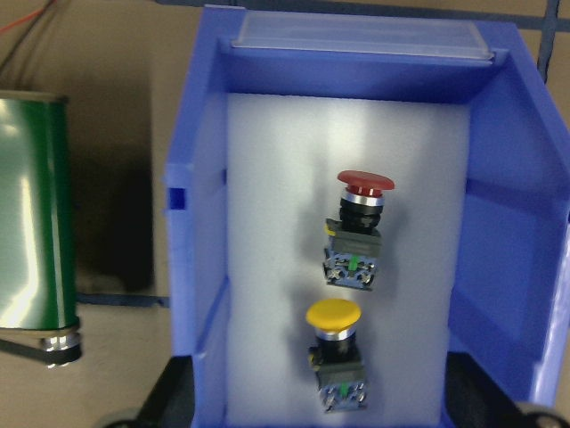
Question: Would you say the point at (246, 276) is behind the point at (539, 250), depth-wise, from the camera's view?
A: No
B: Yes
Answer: B

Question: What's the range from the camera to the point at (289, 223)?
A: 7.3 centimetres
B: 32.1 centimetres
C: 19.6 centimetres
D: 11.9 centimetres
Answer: B

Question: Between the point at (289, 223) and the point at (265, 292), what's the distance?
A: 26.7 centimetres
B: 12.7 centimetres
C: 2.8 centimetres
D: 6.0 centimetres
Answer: D

